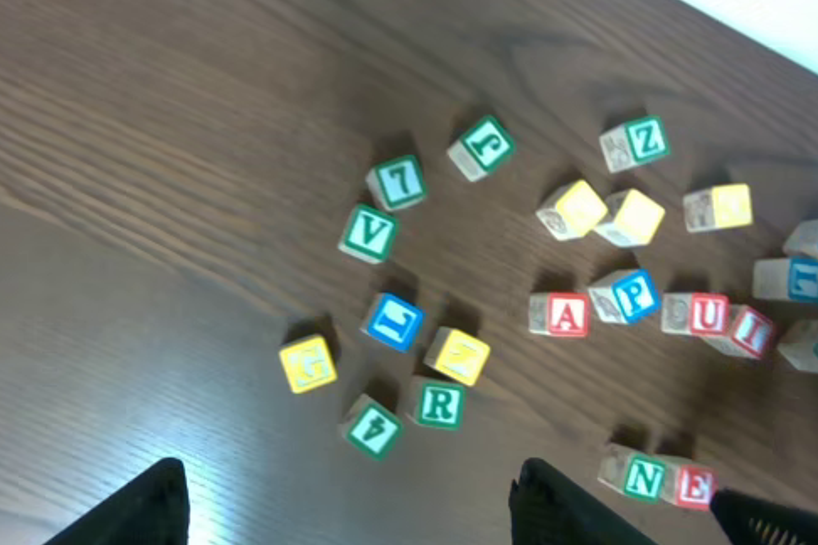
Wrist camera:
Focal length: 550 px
With the wrist camera held in place, toward which side should the yellow-faced cube at pixel 628,227 be moved to centre it horizontally in the image?
Left.

Which sideways direction, as seen in the image, moves the gripper toward the yellow cube at pixel 305,354?
Left.

